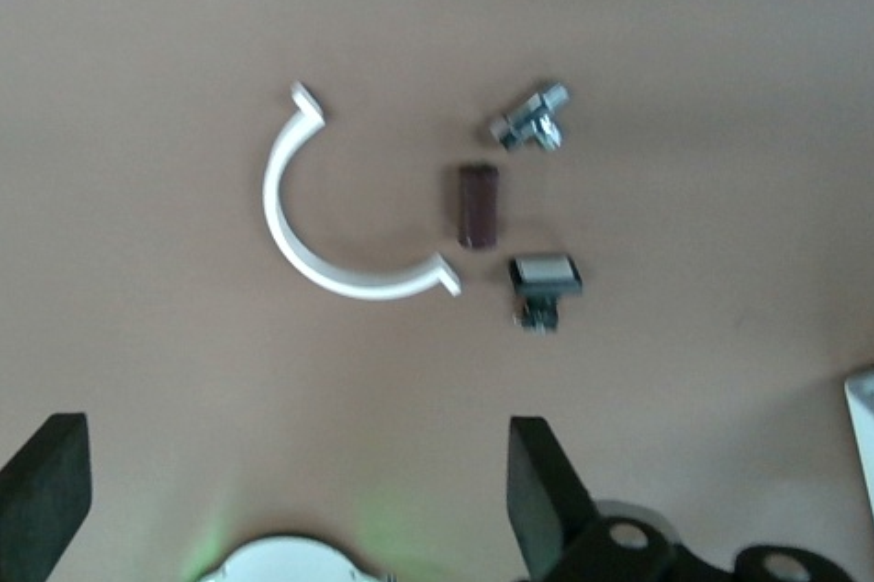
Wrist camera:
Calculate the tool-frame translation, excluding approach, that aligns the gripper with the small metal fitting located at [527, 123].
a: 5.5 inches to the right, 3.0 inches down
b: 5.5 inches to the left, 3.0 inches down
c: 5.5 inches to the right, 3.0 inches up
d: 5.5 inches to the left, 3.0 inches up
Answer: c
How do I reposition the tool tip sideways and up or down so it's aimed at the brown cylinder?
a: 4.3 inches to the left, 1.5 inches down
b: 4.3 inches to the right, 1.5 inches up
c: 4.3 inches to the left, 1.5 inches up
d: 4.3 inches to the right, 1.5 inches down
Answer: b
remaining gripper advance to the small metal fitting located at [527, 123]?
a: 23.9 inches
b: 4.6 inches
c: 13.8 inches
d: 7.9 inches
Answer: c
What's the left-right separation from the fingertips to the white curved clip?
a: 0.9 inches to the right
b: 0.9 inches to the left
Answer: a
